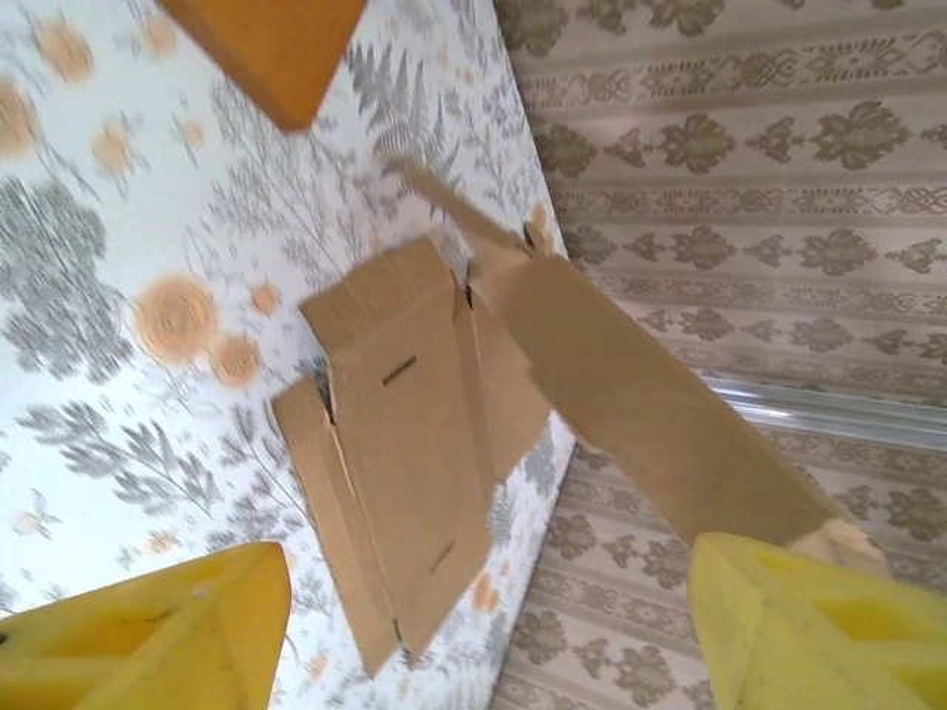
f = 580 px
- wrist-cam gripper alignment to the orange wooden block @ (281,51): Left: 103 mm and up: 85 mm.
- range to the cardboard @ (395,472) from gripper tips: 354 mm.
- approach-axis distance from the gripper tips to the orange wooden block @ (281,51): 260 mm.
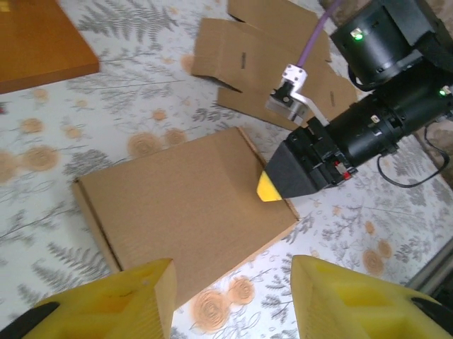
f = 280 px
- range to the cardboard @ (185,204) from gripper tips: 180 mm.
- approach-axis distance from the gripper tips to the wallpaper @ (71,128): 222 mm.
